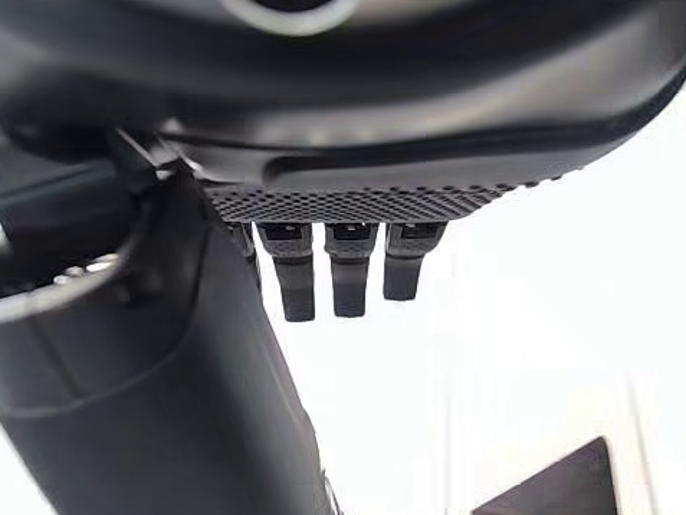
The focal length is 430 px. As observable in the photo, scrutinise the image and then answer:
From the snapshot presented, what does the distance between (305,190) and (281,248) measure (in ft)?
0.289

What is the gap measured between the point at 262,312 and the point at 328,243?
0.296 feet

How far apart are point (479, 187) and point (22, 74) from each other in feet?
0.209

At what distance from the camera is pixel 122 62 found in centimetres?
4.4

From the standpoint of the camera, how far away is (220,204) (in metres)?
0.086

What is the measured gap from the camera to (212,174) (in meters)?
0.062

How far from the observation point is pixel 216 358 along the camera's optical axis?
0.054m

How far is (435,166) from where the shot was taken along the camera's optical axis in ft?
0.204

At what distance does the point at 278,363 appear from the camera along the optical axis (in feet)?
0.226

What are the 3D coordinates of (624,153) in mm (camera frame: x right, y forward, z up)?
(186, 291, 69)

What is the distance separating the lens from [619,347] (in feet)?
0.879

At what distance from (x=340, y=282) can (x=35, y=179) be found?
0.463ft

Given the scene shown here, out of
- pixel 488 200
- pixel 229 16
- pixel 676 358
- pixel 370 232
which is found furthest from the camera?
pixel 676 358

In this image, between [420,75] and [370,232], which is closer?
[420,75]

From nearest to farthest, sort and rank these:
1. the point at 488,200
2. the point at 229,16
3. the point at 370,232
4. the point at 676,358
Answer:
the point at 229,16
the point at 488,200
the point at 370,232
the point at 676,358

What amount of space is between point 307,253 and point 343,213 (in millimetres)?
65

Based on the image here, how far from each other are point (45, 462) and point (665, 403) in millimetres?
255

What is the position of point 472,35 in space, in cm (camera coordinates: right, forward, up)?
(1.3, 4.6, 2.3)

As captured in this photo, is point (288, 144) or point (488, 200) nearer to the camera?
point (288, 144)

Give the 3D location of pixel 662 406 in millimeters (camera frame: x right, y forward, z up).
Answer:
(156, 212, -73)

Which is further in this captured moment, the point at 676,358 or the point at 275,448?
the point at 676,358

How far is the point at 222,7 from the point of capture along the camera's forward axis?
0.138ft

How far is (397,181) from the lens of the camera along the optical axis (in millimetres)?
69
